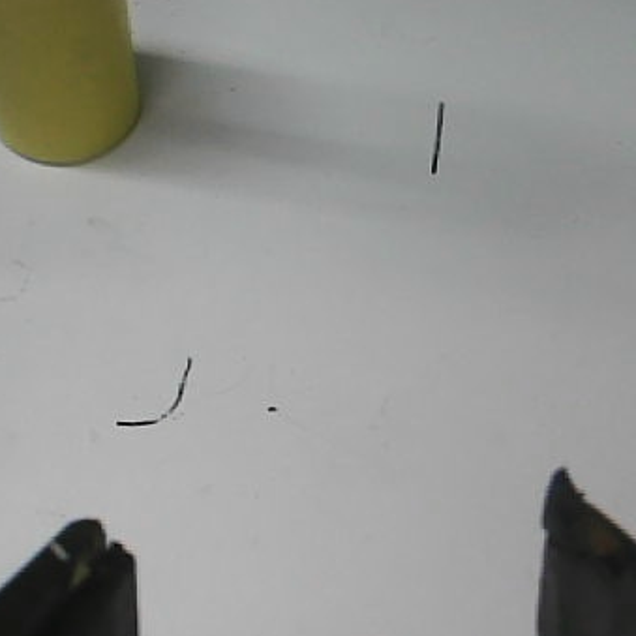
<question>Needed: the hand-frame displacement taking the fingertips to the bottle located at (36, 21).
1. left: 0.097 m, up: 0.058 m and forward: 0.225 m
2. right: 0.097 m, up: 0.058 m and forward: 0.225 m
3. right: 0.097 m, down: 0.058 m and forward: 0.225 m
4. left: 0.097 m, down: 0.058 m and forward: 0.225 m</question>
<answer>1.</answer>
